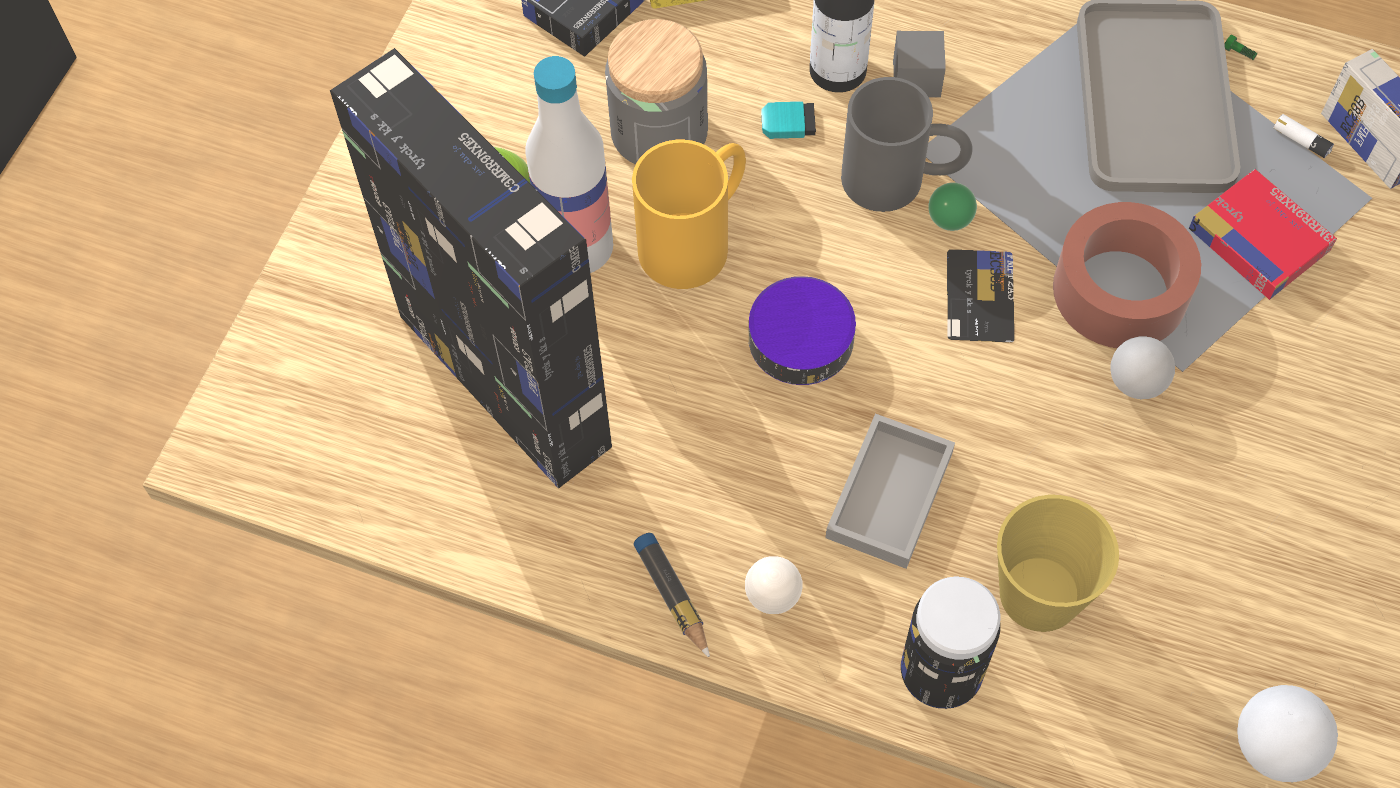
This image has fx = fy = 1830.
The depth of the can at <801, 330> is 4.7 feet.
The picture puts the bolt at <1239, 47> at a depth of 5.2 feet.
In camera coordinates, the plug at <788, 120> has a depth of 5.1 feet.
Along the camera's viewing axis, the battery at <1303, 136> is 5.1 feet out.
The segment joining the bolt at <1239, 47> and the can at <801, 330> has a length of 1.6 feet.
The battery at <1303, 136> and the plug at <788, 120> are 1.4 feet apart.
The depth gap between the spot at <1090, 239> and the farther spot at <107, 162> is 2.9 feet.
